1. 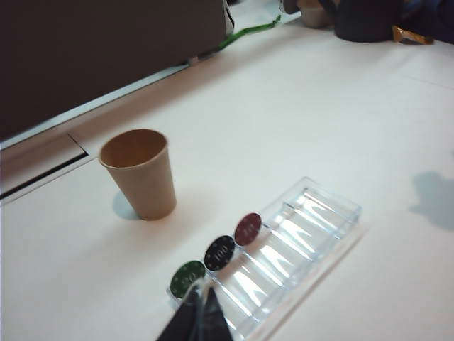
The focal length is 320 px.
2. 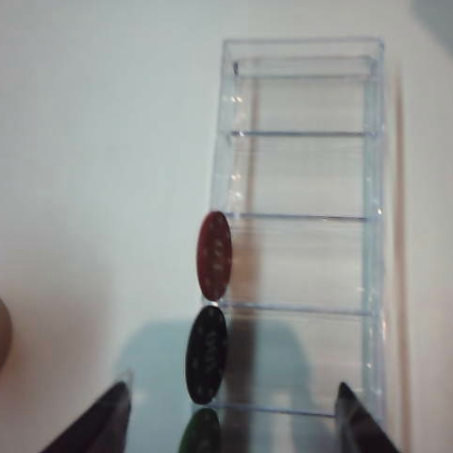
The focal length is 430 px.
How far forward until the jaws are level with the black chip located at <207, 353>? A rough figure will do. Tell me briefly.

Roughly 60 mm.

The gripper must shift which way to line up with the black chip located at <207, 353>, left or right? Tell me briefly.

Confirmed: left.

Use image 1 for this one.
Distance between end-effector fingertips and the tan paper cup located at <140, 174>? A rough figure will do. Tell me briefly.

260 mm, roughly.

